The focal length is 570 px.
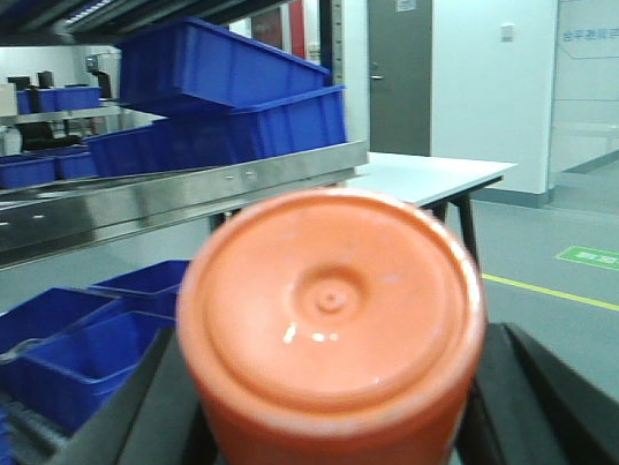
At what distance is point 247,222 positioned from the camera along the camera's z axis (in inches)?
3.71

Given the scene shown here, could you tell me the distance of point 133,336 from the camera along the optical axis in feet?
6.254

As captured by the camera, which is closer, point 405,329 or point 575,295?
point 405,329

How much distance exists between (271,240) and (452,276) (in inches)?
1.14

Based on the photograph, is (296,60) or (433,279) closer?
(433,279)

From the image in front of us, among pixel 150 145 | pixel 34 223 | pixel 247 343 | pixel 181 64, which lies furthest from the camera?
pixel 150 145

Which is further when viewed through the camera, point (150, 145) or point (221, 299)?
point (150, 145)

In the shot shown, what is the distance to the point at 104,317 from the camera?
1.875 meters

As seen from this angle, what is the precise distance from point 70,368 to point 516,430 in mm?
1883

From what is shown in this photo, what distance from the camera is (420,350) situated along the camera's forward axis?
7.9 cm

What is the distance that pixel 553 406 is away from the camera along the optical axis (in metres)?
0.084

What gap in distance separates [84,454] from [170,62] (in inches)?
45.59

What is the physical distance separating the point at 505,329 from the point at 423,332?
3.0 cm

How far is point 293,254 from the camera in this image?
9.0cm

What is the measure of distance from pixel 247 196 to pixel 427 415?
102.8 centimetres

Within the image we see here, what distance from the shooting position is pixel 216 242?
9.3 cm

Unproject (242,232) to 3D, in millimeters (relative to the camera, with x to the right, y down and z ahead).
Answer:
(-11, 0, 93)

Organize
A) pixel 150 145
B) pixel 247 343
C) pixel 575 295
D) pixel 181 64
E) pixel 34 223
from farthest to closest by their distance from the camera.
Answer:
pixel 575 295
pixel 150 145
pixel 181 64
pixel 34 223
pixel 247 343

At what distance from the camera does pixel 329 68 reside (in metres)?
1.383

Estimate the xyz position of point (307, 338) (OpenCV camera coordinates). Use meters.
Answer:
(0.000, 0.015, 0.081)

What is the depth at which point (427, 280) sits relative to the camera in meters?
0.086

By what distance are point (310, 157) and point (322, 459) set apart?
1.131 m

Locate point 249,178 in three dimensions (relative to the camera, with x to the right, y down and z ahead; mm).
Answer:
(-115, -105, 1087)
